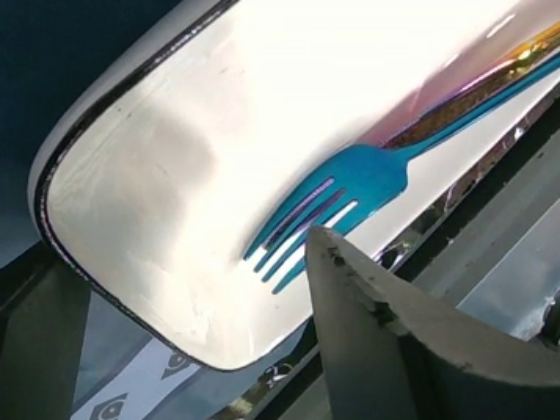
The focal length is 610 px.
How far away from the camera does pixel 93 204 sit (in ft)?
0.42

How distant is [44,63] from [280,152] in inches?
3.05

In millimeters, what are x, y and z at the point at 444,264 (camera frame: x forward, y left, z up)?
(411, -105, -34)

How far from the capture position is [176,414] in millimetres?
271

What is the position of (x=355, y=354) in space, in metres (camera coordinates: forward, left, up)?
(0.112, -0.013, -0.025)

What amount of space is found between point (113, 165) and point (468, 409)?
9.0 cm

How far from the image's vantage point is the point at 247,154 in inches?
6.63

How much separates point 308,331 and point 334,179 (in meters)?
0.14

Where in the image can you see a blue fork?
(334,199)

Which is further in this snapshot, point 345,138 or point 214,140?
point 345,138

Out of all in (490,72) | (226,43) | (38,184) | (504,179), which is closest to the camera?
(38,184)

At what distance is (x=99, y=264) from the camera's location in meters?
0.14

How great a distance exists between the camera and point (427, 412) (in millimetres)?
77

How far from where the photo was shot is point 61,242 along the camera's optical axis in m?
0.12

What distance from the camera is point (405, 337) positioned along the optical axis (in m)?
0.09

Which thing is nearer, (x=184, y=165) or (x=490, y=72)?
(x=184, y=165)

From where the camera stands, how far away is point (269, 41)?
0.479ft

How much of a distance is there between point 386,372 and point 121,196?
0.241 feet
